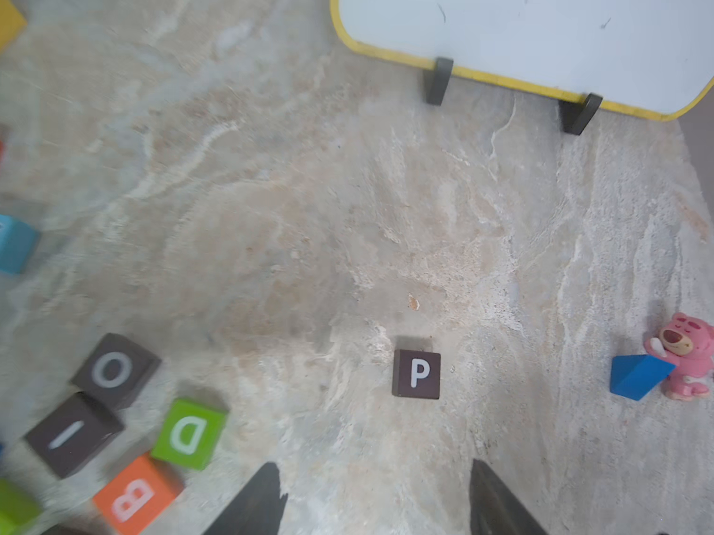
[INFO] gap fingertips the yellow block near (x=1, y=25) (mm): 319
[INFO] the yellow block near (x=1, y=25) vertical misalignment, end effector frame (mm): up 138
